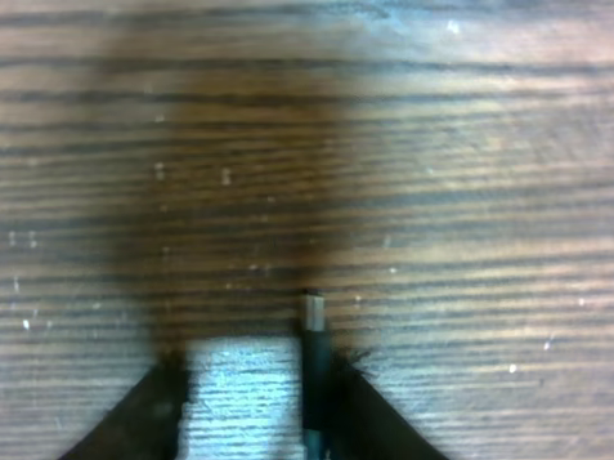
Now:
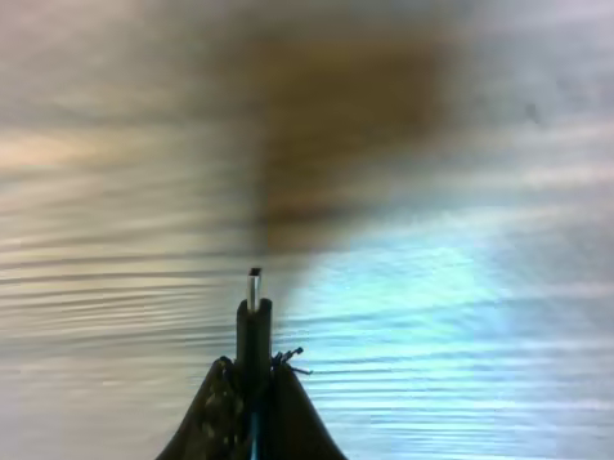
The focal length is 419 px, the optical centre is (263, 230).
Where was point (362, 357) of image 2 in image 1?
[488, 255]
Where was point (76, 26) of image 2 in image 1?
out of view
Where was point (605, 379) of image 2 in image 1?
out of view
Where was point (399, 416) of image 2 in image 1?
[510, 351]
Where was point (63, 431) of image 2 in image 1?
out of view
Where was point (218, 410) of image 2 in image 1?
on the gripper
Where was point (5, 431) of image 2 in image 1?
out of view
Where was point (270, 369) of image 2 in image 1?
on the gripper
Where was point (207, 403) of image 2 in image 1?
on the gripper
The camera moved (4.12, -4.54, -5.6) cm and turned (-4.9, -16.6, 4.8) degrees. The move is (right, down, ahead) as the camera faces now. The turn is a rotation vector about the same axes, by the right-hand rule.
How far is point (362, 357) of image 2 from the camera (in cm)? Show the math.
Same point in image 1: (488, 255)
Lens distortion: small
With the camera's turn undone = (488, 255) rotated by (4.9, 16.6, -4.8) degrees = (680, 191)
Disparity in x = 680 − 362 = 318 px
Pixels from centre = 680 − 263 = 417 px
Depth = (focal length × move right − pixels from centre × move ahead) ÷ disparity = (419 × 4.12 − 417 × (-5.6)) ÷ 318 = (1726.28 − (-2335.2)) ÷ 318 = 4061.48 ÷ 318 = 12.8 cm
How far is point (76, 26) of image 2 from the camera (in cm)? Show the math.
Same point in image 1: out of view, so can't triangulate
Depth ≈ 10.4 cm
